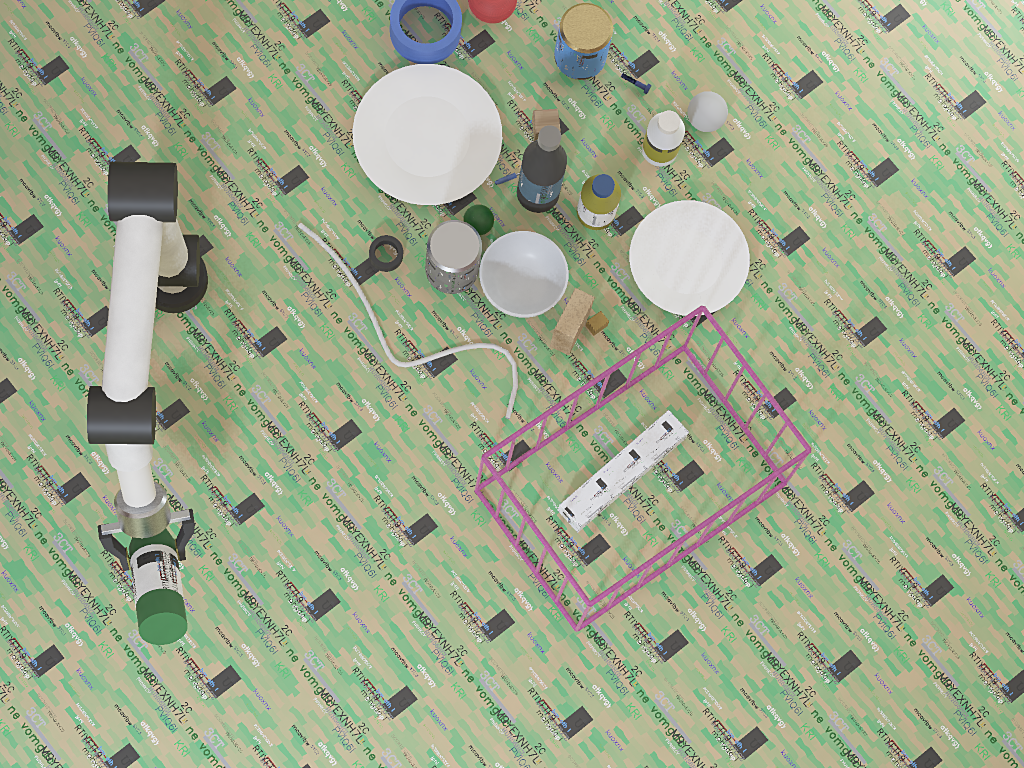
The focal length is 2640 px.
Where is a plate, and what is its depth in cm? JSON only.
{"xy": [427, 134], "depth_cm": 368.2}
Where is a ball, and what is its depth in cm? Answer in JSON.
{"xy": [707, 111], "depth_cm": 366.0}
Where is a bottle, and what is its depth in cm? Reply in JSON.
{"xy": [157, 589], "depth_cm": 325.5}
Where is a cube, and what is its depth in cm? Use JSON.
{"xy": [544, 119], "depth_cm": 366.5}
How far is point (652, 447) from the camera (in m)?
3.552
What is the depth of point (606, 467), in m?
3.542
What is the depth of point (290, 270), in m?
3.626
